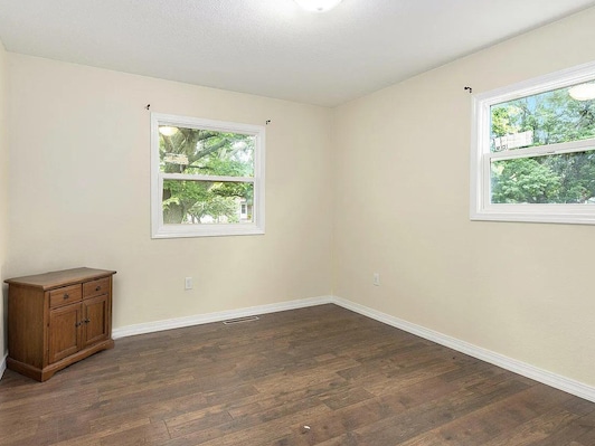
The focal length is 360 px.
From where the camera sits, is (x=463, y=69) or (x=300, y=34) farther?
(x=463, y=69)

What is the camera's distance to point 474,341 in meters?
3.10

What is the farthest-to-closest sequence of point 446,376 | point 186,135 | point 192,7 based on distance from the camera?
point 186,135 → point 446,376 → point 192,7

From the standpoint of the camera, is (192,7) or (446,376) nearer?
(192,7)

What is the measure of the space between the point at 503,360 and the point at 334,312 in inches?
70.4

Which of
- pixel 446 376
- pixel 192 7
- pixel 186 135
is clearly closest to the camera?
pixel 192 7

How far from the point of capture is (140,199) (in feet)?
11.1

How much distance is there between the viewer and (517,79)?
2.77 meters

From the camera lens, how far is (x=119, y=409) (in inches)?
82.4

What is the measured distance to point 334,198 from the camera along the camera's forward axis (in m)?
4.64

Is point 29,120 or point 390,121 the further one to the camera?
point 390,121

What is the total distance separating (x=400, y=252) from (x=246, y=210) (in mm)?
1765

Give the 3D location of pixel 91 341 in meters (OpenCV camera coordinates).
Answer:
(-1.68, 0.96, 2.80)

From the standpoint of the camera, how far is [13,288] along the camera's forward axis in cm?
253

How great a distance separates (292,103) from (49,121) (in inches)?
100

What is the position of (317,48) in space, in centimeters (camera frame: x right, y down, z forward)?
(15, -140, 287)

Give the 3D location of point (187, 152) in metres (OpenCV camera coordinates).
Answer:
(-1.17, -0.75, 3.71)

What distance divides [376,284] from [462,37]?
2.48 m

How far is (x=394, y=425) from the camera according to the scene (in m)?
2.07

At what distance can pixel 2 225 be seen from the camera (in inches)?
101

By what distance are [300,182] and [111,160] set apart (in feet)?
7.03

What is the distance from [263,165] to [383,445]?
9.82ft

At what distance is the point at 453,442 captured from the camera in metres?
1.94
